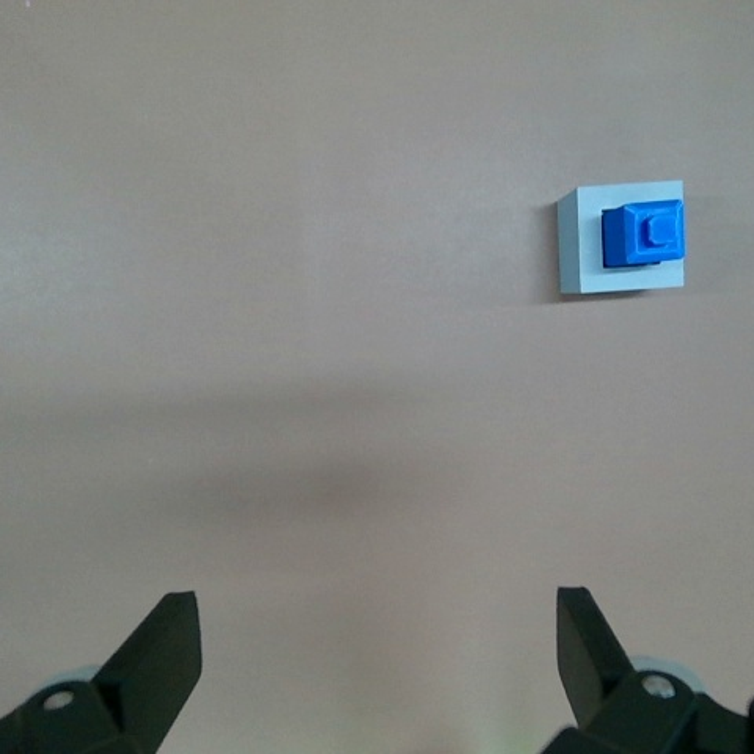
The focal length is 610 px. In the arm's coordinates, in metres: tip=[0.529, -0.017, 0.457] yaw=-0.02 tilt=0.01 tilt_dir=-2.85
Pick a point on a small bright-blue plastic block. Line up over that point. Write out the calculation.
Small bright-blue plastic block: pixel (660, 236)
Where the gripper would land: (420, 371)
Gap right in the picture ≈ 0.192 m
Gap up in the picture ≈ 0.116 m
Picture right, in the arm's axes = (cos(yaw), sin(yaw)) = (cos(-0.02), sin(-0.02)) = (1.000, -0.020)
Picture up, in the arm's axes = (-sin(yaw), cos(yaw)) = (0.020, 1.000)
Move = gap right · picture right + gap up · picture up = 0.192 · (1.000, -0.020) + 0.116 · (0.020, 1.000) = (0.194, 0.112) m
Goal = tip + move = (0.529, -0.017) + (0.194, 0.112) = (0.723, 0.095) m
Length of the move = √(0.194² + 0.112²) = 0.224 m
Lined up before moving (within 0.02 m)? 0.224 ≥ 0.02, so no
